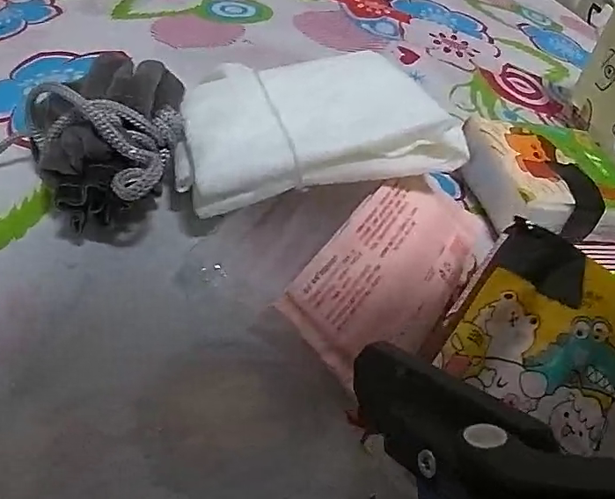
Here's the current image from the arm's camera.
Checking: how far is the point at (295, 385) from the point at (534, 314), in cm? About 6.6cm
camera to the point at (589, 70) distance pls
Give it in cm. About 25.2cm
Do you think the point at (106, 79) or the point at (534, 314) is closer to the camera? The point at (534, 314)
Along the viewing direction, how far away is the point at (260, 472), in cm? About 12.4cm
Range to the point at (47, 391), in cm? About 12.7cm
